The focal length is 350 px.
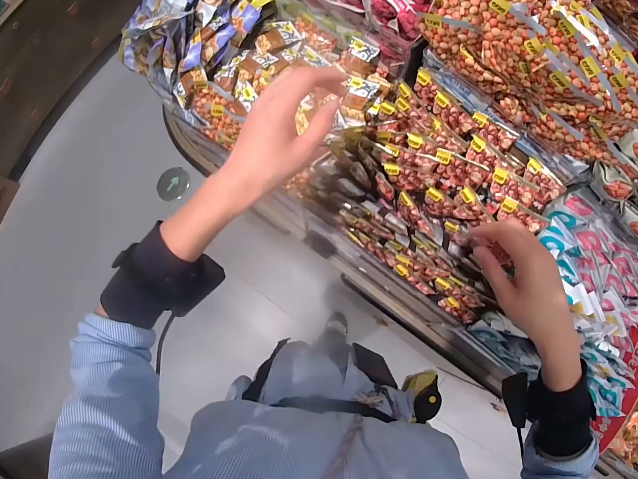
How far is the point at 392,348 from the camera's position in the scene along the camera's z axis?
4.152ft

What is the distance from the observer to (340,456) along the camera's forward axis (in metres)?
0.260

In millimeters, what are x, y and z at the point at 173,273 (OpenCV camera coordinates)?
(-133, 30, 296)

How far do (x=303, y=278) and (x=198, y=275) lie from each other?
1.091 m

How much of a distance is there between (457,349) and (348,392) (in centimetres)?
30.3

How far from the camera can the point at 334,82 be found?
0.270m

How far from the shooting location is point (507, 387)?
1.000 feet

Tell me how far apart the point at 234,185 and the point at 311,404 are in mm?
293

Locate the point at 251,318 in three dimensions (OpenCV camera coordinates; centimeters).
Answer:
(-31.7, 36.4, 156.0)

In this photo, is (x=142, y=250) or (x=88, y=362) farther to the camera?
(x=142, y=250)

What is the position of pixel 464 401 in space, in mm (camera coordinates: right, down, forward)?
(587, 649, 1197)

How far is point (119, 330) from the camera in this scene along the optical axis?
276 millimetres

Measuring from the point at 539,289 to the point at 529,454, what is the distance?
211 millimetres

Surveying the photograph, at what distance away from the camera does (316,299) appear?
4.587ft

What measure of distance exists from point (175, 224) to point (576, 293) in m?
0.498

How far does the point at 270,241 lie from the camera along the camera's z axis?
1446 mm

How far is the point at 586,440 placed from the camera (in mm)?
231

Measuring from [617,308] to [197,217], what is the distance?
571 millimetres

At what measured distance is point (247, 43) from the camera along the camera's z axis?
0.545 m
